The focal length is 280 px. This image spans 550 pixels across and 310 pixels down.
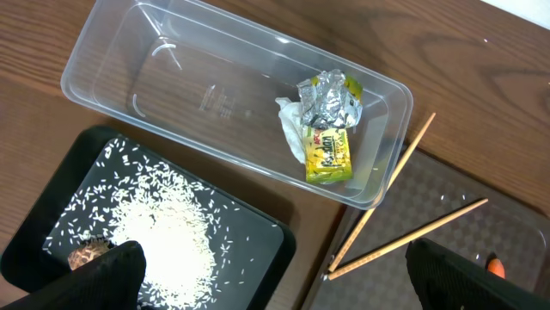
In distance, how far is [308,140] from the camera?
328 millimetres

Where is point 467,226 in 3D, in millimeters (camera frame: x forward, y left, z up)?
(371, -255, -94)

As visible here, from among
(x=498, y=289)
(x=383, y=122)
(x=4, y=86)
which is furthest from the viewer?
(x=4, y=86)

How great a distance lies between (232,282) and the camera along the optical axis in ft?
1.12

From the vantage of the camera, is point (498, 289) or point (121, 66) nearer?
point (498, 289)

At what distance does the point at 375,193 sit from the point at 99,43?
1.014 feet

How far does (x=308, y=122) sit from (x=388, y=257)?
0.21 m

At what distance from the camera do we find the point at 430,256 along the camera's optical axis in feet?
0.27

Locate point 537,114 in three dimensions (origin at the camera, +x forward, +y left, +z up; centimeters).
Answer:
(39.8, -37.5, 5.9)

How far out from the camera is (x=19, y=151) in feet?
1.08

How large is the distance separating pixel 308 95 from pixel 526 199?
35.2 centimetres

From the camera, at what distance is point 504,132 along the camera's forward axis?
391 millimetres

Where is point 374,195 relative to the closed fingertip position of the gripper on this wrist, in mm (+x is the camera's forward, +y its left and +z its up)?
(176, -95, -5)

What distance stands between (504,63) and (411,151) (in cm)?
20.8

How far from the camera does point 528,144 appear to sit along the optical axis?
1.290 feet

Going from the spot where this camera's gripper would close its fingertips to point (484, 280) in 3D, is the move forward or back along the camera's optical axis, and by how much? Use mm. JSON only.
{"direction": "back", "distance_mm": 30}

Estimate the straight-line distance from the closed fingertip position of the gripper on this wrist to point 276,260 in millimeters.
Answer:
267

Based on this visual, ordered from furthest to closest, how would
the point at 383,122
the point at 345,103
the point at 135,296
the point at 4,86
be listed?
the point at 4,86
the point at 383,122
the point at 345,103
the point at 135,296

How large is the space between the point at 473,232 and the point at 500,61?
0.815ft

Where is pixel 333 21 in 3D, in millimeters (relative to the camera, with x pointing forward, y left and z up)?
(383, -77, 185)

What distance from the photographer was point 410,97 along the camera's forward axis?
0.906 feet

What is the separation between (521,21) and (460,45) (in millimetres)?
105

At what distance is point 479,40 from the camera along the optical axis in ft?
1.31

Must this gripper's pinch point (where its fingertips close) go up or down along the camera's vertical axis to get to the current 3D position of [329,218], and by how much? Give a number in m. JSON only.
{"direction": "down", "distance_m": 0.046}

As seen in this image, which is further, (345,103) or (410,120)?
(410,120)

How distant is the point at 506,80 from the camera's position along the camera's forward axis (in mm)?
398

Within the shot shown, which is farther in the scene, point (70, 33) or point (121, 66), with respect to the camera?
point (70, 33)
